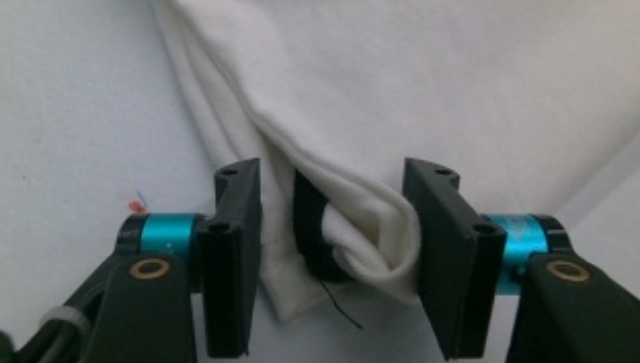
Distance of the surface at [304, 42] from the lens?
Looks like 0.133 meters.

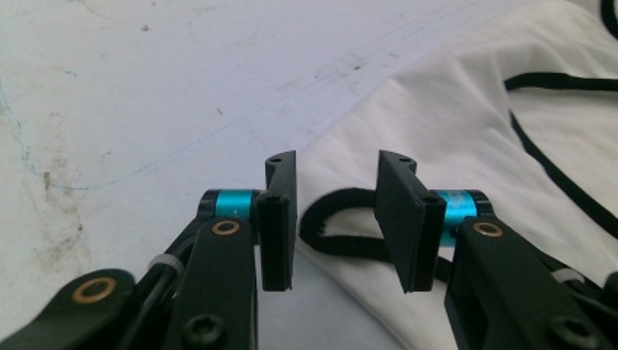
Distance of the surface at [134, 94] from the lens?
Looks like 0.183 meters.

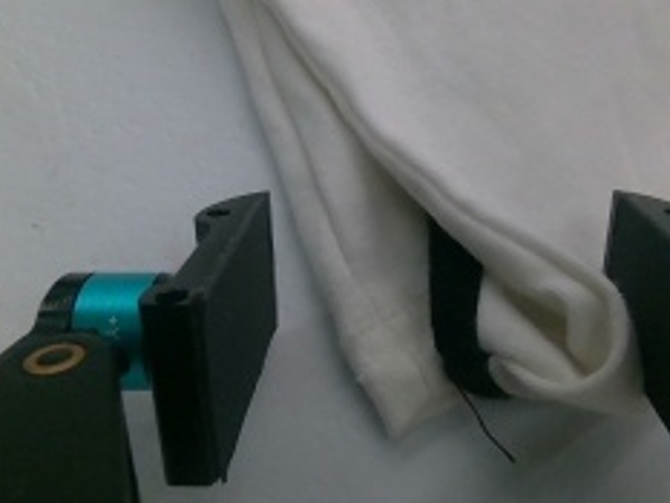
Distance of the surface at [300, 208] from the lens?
Looks like 0.106 meters.

